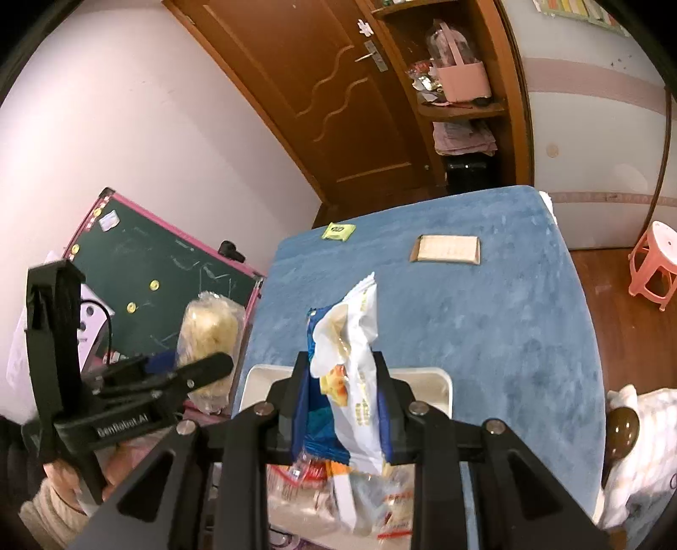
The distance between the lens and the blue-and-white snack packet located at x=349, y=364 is 0.101m.
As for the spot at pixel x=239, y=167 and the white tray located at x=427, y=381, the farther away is the spot at pixel x=239, y=167.
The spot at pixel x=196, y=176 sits 0.985m from the camera.
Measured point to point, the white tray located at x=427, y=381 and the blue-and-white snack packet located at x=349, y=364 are 0.243m apart.
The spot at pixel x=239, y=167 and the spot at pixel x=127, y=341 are 1.039m apart.
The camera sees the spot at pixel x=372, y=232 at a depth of 0.565m.
